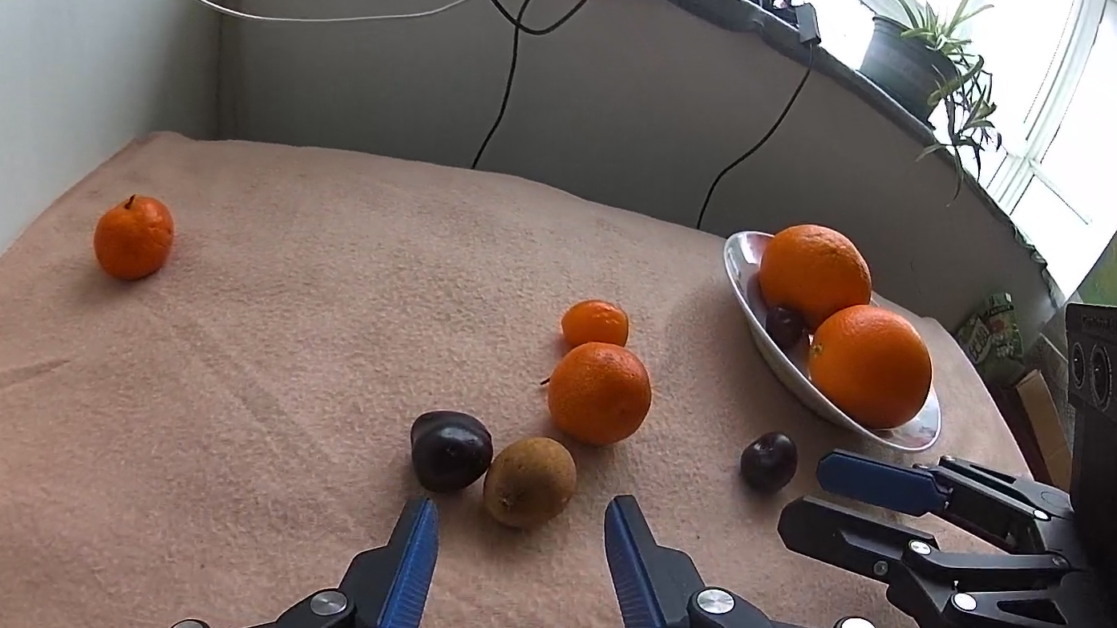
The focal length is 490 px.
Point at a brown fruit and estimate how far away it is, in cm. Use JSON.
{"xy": [530, 483], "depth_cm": 14.2}
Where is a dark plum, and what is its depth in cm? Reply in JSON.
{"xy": [450, 451], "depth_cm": 14.4}
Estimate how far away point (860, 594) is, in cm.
16.1
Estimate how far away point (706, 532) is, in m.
0.170
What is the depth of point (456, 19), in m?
0.327
